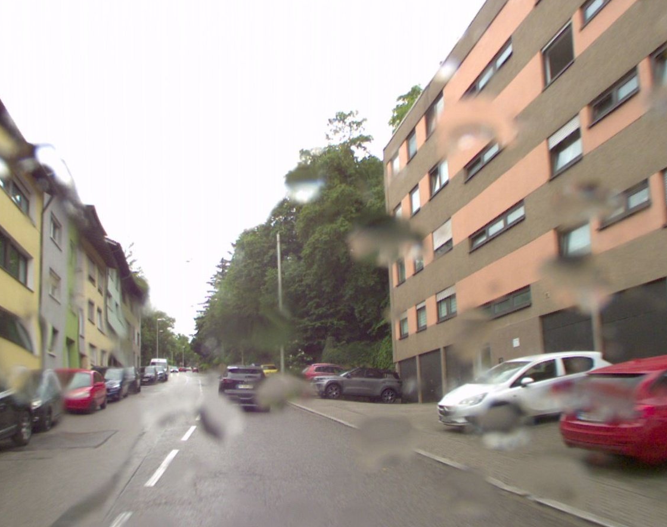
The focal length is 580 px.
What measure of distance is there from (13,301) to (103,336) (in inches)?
820

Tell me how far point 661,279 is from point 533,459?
700cm

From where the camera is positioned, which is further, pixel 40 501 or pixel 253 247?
pixel 253 247

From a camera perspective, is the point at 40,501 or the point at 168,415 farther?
the point at 168,415

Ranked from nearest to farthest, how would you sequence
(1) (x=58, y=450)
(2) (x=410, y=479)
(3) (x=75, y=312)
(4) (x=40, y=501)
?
1. (4) (x=40, y=501)
2. (2) (x=410, y=479)
3. (1) (x=58, y=450)
4. (3) (x=75, y=312)

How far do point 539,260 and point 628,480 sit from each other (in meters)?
11.5

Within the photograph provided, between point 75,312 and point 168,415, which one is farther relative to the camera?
point 75,312

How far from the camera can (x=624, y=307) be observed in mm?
15377

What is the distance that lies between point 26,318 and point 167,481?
17172mm

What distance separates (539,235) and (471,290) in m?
4.41

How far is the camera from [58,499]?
5927mm

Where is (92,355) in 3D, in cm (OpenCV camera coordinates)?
(-1590, 575, 3558)

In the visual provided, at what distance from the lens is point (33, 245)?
22.5 meters

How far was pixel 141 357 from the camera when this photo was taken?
7200 cm

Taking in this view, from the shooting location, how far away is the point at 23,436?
413 inches

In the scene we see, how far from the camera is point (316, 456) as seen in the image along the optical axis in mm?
9502

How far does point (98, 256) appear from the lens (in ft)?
125

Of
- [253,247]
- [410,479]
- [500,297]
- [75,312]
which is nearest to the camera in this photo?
[410,479]

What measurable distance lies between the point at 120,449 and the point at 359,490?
5088 mm

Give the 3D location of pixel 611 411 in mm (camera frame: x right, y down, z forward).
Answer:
(3658, 2020, 8407)

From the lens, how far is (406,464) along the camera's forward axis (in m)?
9.06

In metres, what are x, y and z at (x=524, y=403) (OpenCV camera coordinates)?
(3.93, 2.99, 12.89)

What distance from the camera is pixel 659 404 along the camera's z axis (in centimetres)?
813
